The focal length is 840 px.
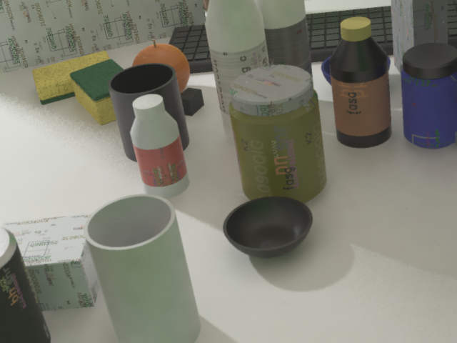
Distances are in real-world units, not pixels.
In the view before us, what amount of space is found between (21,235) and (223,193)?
8.25 inches

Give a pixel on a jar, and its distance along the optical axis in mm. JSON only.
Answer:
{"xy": [430, 95], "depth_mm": 824}

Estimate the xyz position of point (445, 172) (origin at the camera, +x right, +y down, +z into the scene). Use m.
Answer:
(0.212, 0.001, 0.825)

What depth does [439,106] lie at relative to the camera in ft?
2.722

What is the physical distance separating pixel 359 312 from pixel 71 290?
0.806 feet

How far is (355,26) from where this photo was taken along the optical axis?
2.738ft

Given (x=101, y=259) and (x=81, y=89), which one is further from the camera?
(x=81, y=89)

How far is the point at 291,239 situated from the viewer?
76.6 centimetres

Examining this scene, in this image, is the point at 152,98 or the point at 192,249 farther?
the point at 152,98

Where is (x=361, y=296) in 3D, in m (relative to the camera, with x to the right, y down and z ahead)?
(0.109, 0.103, 0.694)

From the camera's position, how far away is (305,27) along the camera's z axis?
0.912 meters

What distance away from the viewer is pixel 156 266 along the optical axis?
0.621 m

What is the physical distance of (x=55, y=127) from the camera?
1.032 metres

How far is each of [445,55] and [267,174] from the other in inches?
8.43

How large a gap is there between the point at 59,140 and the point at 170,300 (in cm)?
41.6

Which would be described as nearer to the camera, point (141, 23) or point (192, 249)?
point (192, 249)

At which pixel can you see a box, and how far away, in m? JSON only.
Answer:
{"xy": [57, 261], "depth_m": 0.712}

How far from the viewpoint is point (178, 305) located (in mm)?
650

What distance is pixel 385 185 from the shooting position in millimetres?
822
